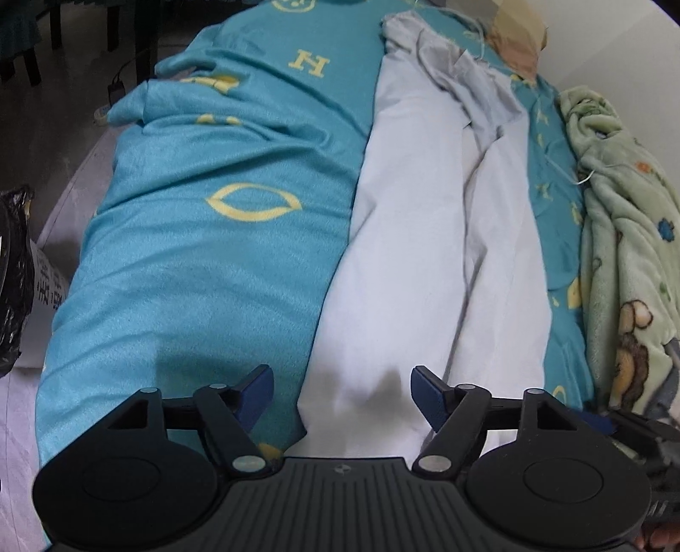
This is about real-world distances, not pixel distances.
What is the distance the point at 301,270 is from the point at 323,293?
0.071 ft

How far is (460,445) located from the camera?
0.067 metres

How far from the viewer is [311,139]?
0.249m

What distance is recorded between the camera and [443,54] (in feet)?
1.142

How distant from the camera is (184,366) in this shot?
0.576 ft

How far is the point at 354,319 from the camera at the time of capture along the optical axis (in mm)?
208

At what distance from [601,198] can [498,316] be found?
0.508 m

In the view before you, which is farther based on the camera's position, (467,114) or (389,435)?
(467,114)

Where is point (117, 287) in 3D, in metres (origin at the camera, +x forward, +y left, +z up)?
(0.172, 0.149, 0.006)

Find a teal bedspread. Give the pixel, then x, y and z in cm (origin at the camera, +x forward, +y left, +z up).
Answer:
(221, 263), at (20.0, 8.0, 2.2)

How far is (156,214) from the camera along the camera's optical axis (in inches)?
7.64

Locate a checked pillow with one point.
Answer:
[516, 36]

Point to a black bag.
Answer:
[15, 276]

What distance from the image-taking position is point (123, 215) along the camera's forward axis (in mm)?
192

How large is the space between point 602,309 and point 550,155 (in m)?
0.345

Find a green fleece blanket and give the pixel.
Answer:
(628, 237)

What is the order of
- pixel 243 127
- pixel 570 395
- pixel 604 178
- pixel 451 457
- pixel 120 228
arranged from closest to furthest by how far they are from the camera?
1. pixel 451 457
2. pixel 120 228
3. pixel 243 127
4. pixel 570 395
5. pixel 604 178

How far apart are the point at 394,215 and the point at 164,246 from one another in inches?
6.77

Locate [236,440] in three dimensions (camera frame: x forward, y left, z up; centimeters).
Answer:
(6.9, 2.6, -3.5)

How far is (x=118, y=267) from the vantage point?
182 millimetres

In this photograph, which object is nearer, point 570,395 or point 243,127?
point 243,127
